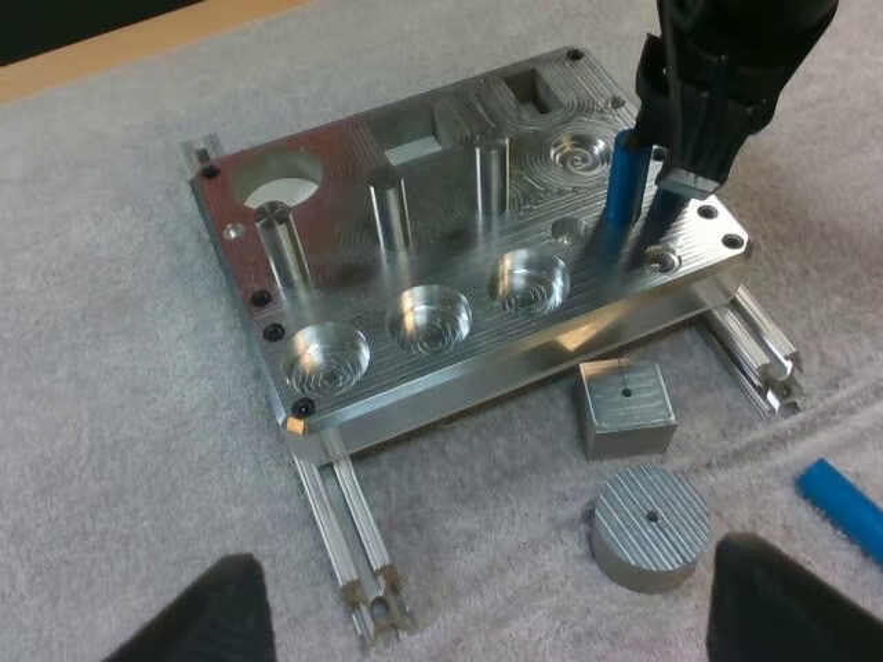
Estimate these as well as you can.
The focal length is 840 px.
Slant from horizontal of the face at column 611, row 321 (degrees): 85 degrees
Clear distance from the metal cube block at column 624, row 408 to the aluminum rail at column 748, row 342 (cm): 4.5 cm
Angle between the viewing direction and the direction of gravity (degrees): 35 degrees
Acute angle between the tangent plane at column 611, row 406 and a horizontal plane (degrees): 2 degrees
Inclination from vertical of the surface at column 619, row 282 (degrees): 89 degrees
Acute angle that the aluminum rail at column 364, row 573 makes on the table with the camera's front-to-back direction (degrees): 19 degrees
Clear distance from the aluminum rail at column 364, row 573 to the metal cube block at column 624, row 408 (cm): 10.5 cm
